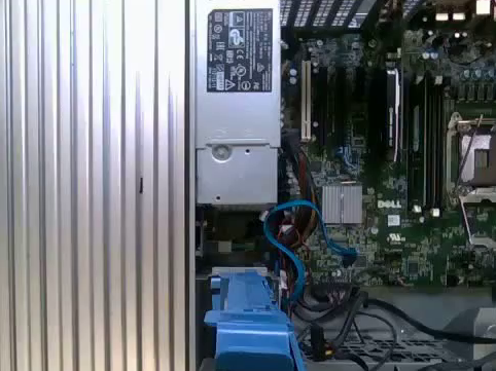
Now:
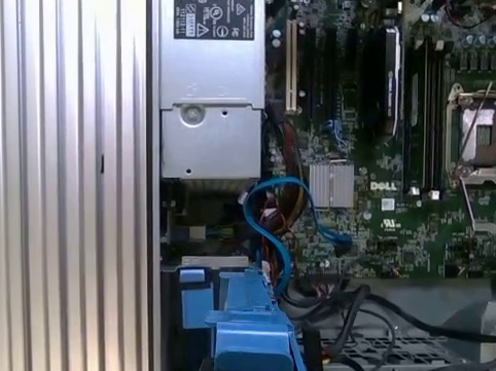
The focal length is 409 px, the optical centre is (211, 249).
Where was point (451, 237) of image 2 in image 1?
[452, 250]
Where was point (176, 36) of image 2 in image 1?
[208, 90]
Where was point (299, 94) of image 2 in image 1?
[313, 124]
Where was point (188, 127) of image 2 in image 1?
[218, 163]
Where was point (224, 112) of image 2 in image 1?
[247, 150]
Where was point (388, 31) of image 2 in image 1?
[389, 72]
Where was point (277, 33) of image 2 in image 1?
[293, 72]
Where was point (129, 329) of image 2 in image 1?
[163, 329]
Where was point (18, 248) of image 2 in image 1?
[69, 258]
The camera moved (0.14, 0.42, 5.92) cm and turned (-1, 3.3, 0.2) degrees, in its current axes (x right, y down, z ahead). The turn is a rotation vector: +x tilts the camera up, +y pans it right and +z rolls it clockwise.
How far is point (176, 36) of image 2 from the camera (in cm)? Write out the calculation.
Match in image 1: (208, 90)
Lens distortion: small
With the camera's turn undone = (208, 90) rotated by (1, -3.3, -0.2) degrees = (184, 81)
Disparity in y = 81 - 36 = 45 px
Pixels from centre = 81 - 249 = -168 px
Depth = (focal length * move down - pixels from centre * move ahead) / disparity = (409 * 0.42 - (-168) * 5.92) / 45 = (171.78 - (-994.56)) / 45 = 1166.34 / 45 = 25.9 cm
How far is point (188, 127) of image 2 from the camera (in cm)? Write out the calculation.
Match in image 1: (218, 163)
Lens distortion: small
With the camera's turn undone = (218, 163) rotated by (1, -3.3, -0.2) degrees = (194, 155)
Disparity in y = 155 - 127 = 28 px
Pixels from centre = 155 - 249 = -94 px
Depth = (focal length * move down - pixels from centre * move ahead) / disparity = (409 * 0.42 - (-94) * 5.92) / 28 = (171.78 - (-556.48)) / 28 = 728.26 / 28 = 26.0 cm
